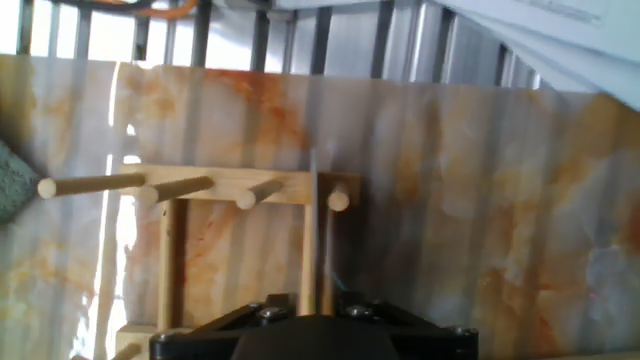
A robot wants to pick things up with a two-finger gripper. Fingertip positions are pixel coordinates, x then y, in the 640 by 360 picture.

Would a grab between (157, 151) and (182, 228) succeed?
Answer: Yes

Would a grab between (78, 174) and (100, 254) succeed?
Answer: No

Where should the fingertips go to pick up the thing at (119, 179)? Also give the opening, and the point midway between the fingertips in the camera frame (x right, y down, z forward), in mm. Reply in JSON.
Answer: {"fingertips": [[191, 220], [192, 158]], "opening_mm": 32, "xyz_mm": [-67, 7, 232]}

